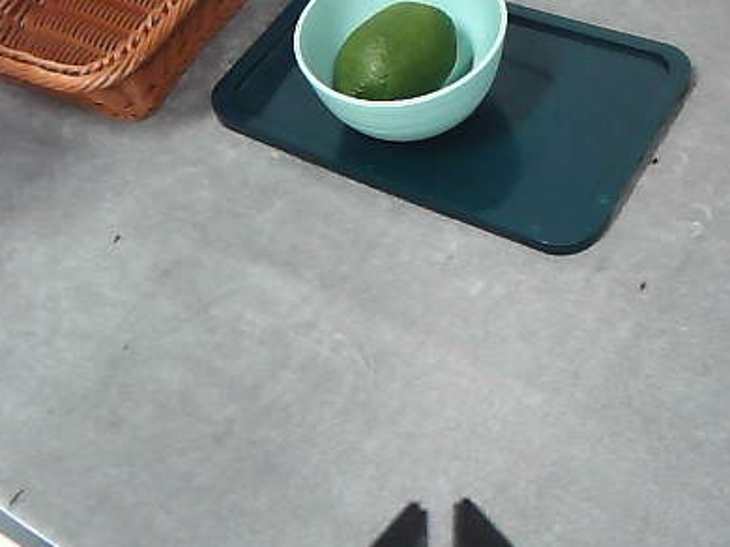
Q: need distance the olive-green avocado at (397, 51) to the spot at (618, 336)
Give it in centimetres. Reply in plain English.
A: That's roughly 19.6 cm.
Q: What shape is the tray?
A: Rectangular with rounded corners
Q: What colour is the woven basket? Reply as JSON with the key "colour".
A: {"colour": "brown"}
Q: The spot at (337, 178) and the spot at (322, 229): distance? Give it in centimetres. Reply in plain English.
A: roughly 3.8 cm
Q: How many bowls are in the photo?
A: One bowl
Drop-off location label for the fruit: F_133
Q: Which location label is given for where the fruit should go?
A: The fruit should go to the location labelled F_133.
